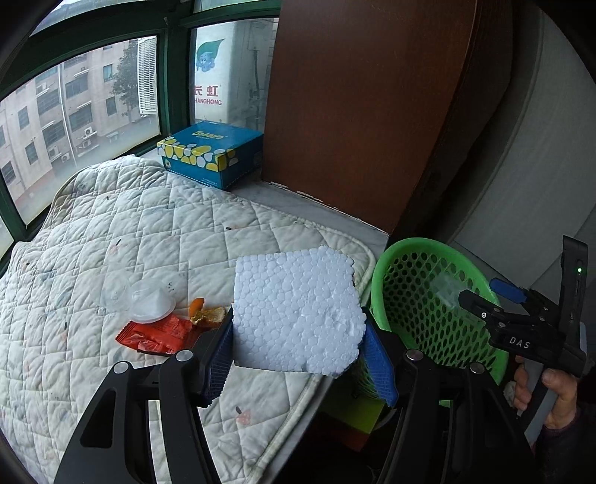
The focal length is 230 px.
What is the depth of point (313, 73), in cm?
28.6
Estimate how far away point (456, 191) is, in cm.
59.0
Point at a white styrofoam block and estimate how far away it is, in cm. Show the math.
Location: (298, 316)
Edge pixels: (233, 311), (361, 311)
Size in the image = 361 - 233 = 128 px
Physical size: about 6.0 cm
Depth = focal length * physical size / size in the image = 230 * 6.0 / 128 = 10.8 cm
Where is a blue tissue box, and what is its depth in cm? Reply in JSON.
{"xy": [212, 153], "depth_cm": 38.3}
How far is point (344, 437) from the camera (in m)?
0.374
